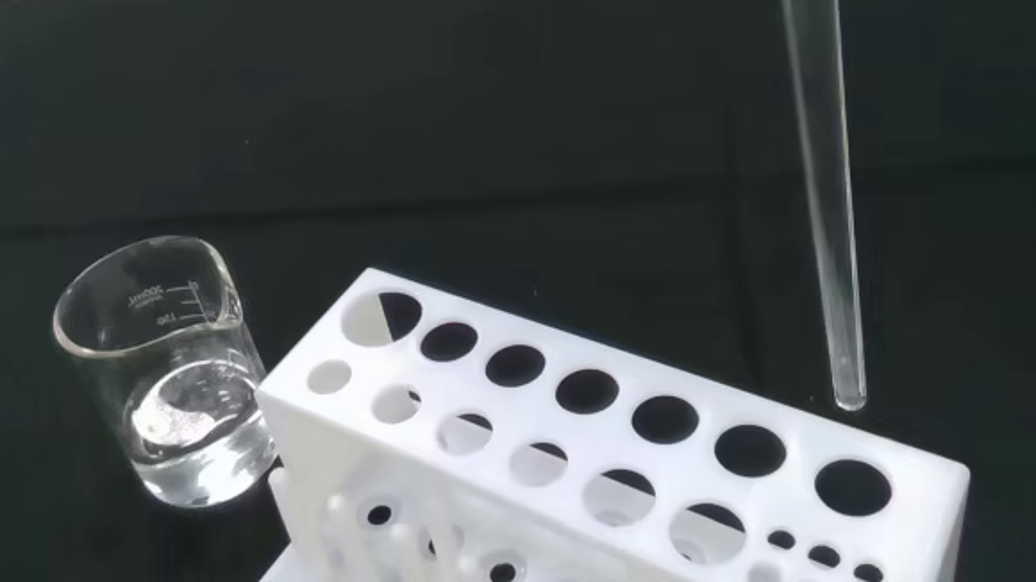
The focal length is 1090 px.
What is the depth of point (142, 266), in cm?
46.6
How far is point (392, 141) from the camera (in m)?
0.665
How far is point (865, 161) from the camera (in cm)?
58.3
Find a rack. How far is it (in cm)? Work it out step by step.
Position in the image: (629, 431)
Opposite edges: (268, 424), (845, 424)
Apparent size = 845 - 268 = 577 px
Actual size ~ 20.3 cm
Depth = focal length * actual size / apparent size = 1090 * 20.3 / 577 = 38.3 cm
